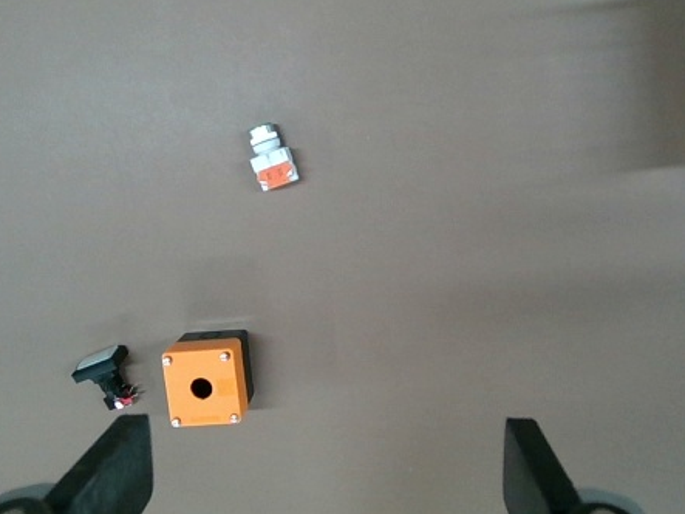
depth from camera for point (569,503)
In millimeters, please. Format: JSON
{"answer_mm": 115}

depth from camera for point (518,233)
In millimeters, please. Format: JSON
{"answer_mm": 613}

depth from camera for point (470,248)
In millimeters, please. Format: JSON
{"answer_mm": 619}

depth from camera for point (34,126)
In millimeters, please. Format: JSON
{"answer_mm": 622}

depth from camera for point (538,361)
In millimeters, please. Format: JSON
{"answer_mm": 638}

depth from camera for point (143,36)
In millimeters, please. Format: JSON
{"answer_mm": 598}

